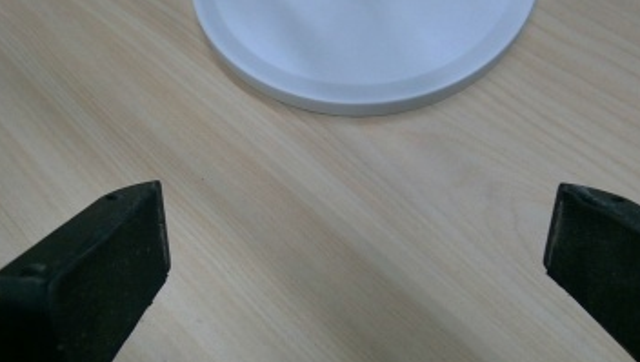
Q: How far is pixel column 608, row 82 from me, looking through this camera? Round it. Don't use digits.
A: Eight inches.
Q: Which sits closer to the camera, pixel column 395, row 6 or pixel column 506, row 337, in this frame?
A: Pixel column 506, row 337.
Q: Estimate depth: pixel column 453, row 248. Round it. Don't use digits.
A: Seven inches.
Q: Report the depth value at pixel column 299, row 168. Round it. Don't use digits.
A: Eight inches.
